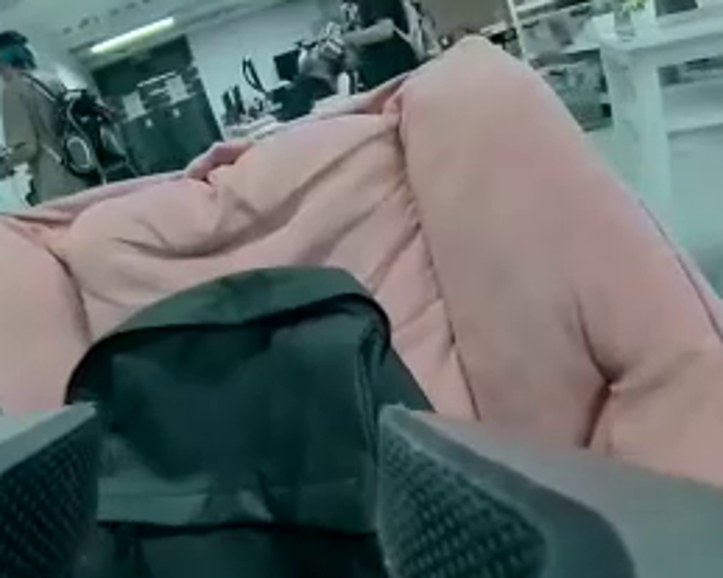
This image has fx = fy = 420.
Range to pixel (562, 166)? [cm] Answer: 32.9 cm
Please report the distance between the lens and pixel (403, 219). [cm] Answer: 42.1 cm
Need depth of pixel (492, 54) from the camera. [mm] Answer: 377 mm
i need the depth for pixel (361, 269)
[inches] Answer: 16.1 in
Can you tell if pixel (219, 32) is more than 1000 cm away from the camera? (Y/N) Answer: N
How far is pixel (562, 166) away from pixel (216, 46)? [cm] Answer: 510.3 cm
